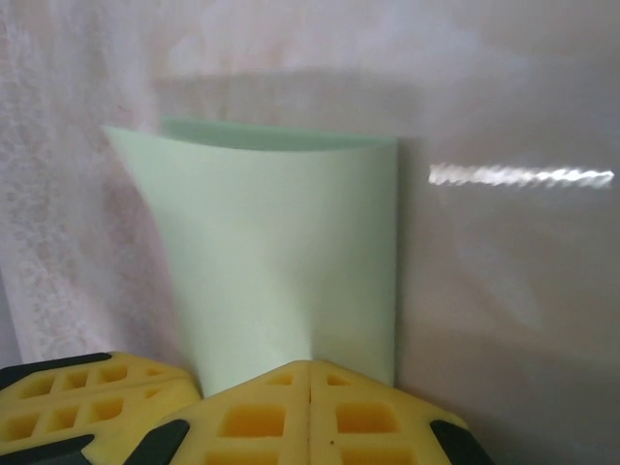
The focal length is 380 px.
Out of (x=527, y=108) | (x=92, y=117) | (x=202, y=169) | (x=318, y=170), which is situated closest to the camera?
(x=527, y=108)

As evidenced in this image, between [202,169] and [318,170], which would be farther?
[202,169]

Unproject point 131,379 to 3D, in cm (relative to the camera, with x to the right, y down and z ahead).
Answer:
(-6.4, 5.1, 13.4)

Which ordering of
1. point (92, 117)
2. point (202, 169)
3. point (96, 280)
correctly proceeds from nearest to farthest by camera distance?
1. point (202, 169)
2. point (92, 117)
3. point (96, 280)

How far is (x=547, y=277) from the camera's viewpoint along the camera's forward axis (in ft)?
0.176

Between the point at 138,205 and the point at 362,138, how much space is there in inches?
4.19

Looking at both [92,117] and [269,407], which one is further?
[92,117]

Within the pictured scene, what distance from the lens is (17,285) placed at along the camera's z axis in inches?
15.97

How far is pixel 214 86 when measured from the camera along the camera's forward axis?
9.8cm

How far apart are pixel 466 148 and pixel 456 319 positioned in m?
0.028

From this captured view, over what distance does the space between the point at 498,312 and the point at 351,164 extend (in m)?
0.035

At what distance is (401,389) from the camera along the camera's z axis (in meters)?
0.075

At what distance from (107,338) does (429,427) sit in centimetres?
20.0

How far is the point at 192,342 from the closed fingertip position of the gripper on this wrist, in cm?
6.1

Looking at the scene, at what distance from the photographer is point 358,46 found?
6.7 centimetres

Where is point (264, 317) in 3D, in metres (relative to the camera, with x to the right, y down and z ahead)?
(-0.012, 0.021, 0.101)

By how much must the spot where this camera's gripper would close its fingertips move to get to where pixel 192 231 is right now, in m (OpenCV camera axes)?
(-0.037, -0.037, 0.025)

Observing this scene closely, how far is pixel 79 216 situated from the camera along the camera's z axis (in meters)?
0.199

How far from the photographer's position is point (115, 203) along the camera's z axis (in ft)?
0.529

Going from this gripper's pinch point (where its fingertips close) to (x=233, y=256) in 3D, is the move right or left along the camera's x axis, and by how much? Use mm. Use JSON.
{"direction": "left", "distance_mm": 22}

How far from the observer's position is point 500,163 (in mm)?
55

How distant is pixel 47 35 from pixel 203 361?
0.172 metres

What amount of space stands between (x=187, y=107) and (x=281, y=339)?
70mm

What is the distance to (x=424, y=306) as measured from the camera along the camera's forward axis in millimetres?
68

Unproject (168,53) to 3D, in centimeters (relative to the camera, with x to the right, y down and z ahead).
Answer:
(-4.2, -5.3, 11.0)

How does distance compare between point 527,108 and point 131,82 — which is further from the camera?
point 131,82

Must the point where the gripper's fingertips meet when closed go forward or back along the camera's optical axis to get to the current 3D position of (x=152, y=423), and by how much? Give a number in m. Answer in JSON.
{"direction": "forward", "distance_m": 0.026}
